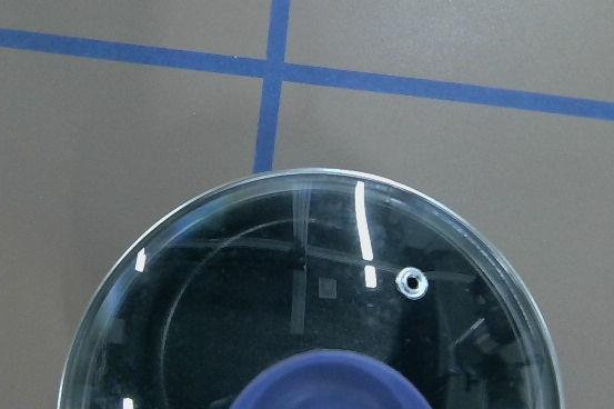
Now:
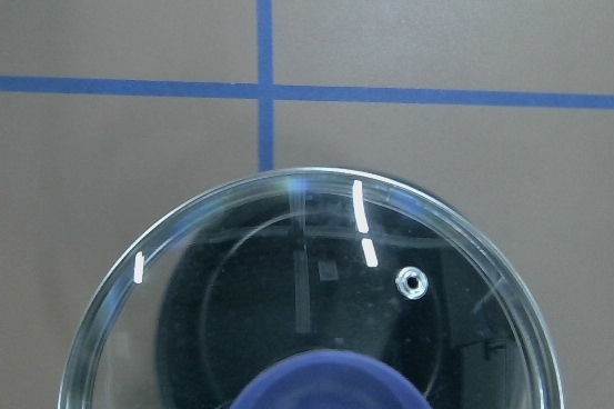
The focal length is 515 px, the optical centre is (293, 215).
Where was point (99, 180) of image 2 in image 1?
[67, 156]
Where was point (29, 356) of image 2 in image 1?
out of view
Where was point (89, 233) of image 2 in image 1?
[49, 218]
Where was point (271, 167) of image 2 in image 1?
[271, 161]
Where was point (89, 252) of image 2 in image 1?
[47, 240]
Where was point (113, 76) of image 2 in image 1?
[97, 35]
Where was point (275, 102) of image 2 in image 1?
[284, 84]
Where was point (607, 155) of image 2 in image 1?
out of view
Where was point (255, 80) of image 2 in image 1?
[263, 56]
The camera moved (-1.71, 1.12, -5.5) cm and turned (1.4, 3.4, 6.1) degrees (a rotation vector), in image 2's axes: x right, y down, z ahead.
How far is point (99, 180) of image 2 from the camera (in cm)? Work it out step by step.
Same point in image 1: (67, 156)
Lens distortion: small
With the camera's turn undone = (67, 156) rotated by (-1.4, -3.4, -6.1) degrees = (26, 194)
Shift in x = 26 - 99 = -73 px
Pixels from centre = 26 - 293 = -267 px
Depth = (focal length * move right - pixels from centre * move ahead) / shift = (515 * (-1.71) - (-267) * (-5.5)) / (-73) = (-880.65 - 1468.5) / (-73) = -2349.15 / (-73) = 32.2 cm
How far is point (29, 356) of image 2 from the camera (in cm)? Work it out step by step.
Same point in image 1: out of view, so can't triangulate
Estimated depth ~ 30.8 cm
